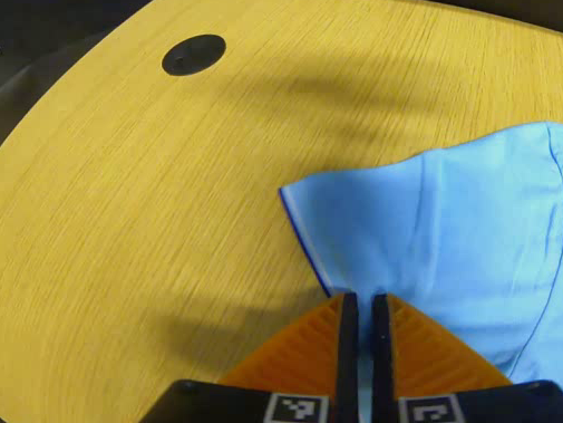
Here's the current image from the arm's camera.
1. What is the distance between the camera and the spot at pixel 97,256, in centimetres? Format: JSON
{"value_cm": 18.5}
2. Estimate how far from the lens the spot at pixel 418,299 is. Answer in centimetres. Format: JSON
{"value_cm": 14.6}
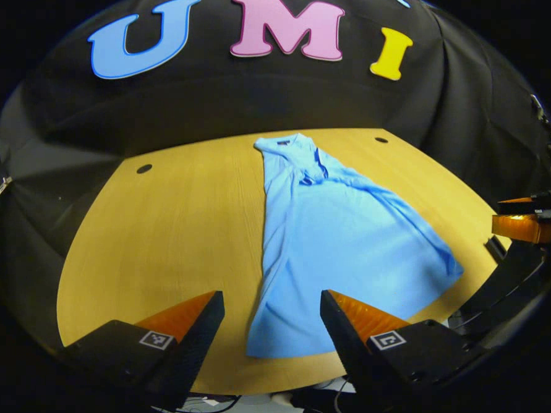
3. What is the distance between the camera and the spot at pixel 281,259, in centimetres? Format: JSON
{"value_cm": 26.4}
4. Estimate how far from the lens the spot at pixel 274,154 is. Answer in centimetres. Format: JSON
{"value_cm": 52.6}
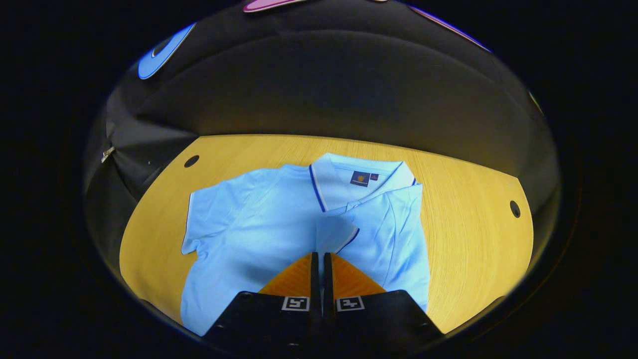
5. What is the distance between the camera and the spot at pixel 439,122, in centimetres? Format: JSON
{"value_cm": 19.4}
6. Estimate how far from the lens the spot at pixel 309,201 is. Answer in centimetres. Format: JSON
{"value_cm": 21.6}
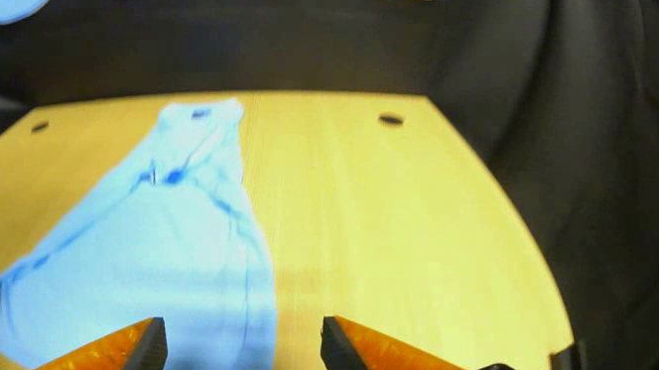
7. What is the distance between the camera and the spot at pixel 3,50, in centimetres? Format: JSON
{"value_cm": 37.1}
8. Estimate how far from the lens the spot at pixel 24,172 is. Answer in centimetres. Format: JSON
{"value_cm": 36.9}
